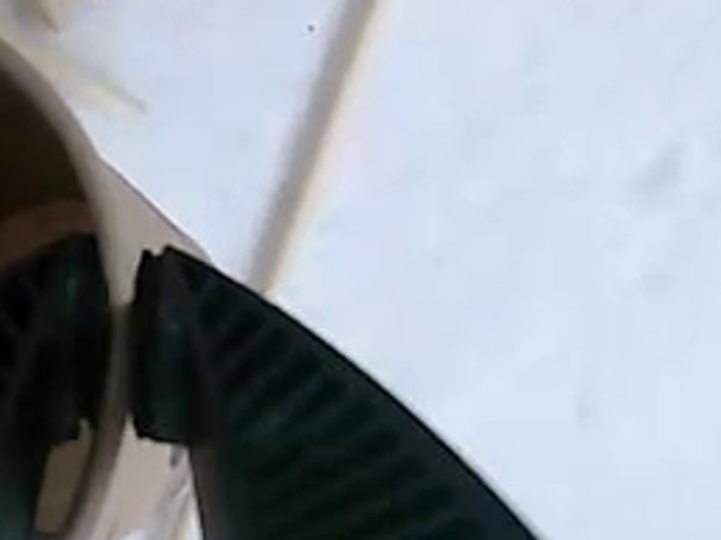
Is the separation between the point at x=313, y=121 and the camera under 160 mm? no
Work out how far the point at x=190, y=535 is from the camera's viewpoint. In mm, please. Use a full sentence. The z-distance from the camera to the point at x=190, y=535 is 286 mm.
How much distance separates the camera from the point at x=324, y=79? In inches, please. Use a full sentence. In this image, the depth of the point at x=324, y=79 is roughly 10.7 in.
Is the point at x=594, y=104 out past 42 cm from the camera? no
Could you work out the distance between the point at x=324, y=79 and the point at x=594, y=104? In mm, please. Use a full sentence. The straight-line distance between the point at x=324, y=79 and the point at x=594, y=104 is 65 mm.
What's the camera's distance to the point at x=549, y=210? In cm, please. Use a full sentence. The range from the camera to the point at x=549, y=210 is 29.8 cm.
